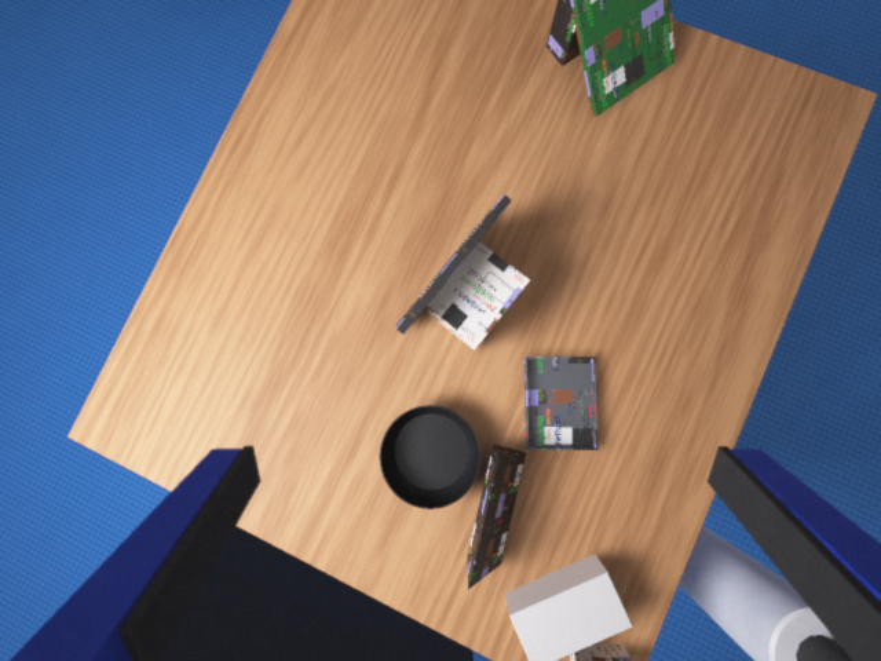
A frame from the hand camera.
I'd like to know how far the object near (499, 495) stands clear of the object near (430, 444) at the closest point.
1.1 centimetres
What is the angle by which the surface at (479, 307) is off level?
0 degrees
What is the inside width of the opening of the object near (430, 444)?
10.0 centimetres
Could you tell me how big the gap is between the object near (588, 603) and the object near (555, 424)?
10.6 centimetres
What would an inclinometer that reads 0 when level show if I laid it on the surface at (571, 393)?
0 degrees
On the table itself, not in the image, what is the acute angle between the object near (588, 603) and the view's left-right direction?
24 degrees
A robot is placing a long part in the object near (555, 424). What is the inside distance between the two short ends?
9.3 centimetres
